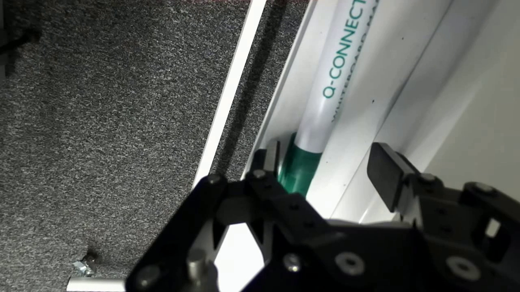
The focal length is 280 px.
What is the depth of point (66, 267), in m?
0.959
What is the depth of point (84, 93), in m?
0.729
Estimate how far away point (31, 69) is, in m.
0.678
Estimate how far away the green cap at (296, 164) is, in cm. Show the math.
Physical size ≈ 2.0 cm
Opposite edges: (284, 160), (315, 170)
Apparent size = √((315 - 284)² + (170 - 160)²) = 33 px
Distance = focal length · physical size / apparent size = 280 · 2.0 / 33 = 17.0 cm
